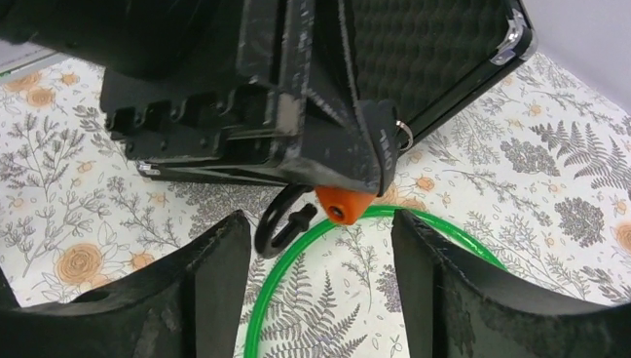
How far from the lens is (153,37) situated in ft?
0.34

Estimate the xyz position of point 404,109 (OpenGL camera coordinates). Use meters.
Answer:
(0.082, 0.064, -0.385)

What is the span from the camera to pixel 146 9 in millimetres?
99

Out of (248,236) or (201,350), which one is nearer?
(201,350)

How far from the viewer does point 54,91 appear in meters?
0.49

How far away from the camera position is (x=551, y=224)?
0.46m

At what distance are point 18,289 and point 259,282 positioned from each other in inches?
8.32

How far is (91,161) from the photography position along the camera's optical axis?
17.70 inches

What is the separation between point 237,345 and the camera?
1.207 feet

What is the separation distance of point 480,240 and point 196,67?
0.40 m

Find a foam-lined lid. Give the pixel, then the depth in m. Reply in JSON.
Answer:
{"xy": [430, 26], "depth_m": 0.382}

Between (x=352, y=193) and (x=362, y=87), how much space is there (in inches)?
12.41

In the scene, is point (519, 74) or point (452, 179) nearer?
point (452, 179)

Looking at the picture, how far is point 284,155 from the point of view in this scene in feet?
0.37

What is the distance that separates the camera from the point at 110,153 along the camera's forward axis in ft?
1.50

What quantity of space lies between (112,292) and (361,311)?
0.34m

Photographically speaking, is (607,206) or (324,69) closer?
(324,69)

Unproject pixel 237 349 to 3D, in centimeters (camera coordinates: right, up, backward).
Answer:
(-6.7, -14.6, -36.6)
